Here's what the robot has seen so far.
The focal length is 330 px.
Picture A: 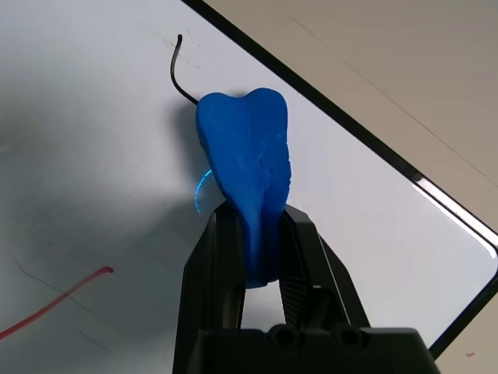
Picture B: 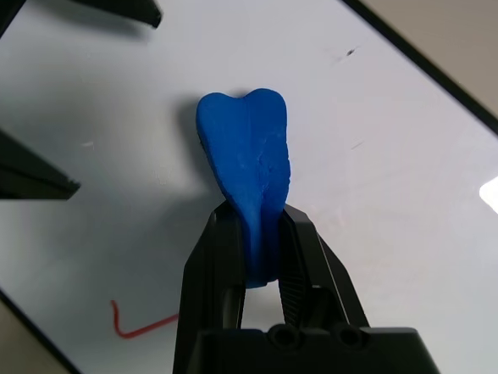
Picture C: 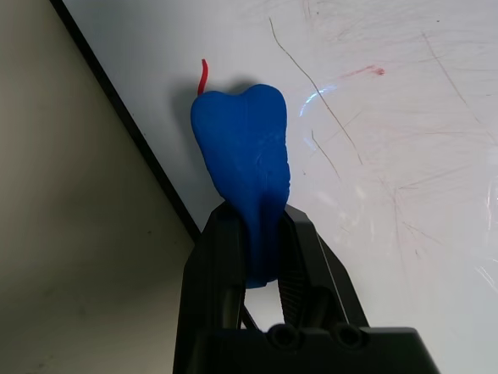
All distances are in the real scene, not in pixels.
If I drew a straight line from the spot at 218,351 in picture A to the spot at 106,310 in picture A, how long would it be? 14.3cm
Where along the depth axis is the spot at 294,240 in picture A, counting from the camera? 10.3cm
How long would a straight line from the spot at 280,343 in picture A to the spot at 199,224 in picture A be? 12.8cm
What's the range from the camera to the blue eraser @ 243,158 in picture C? 11.7cm
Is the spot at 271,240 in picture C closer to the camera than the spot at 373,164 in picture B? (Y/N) Y
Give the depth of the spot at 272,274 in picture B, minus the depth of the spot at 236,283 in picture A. 3.9cm
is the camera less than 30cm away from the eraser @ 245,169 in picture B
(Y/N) Y
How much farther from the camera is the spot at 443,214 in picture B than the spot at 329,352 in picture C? 11.2cm
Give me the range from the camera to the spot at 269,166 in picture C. 11.9cm
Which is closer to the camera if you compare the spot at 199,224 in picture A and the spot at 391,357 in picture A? the spot at 391,357 in picture A
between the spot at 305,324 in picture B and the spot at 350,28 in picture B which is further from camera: the spot at 350,28 in picture B
